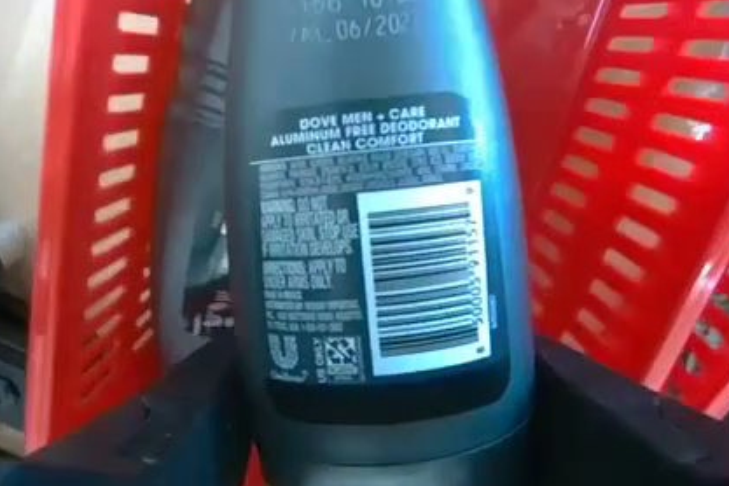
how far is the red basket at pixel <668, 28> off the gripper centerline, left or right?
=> 2.2 in right, more or less.
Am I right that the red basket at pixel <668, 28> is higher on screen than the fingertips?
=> Yes.
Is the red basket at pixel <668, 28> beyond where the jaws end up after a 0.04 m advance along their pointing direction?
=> No
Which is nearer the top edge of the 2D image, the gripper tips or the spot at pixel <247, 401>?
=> The gripper tips are closer to the top edge than the spot at pixel <247, 401>.
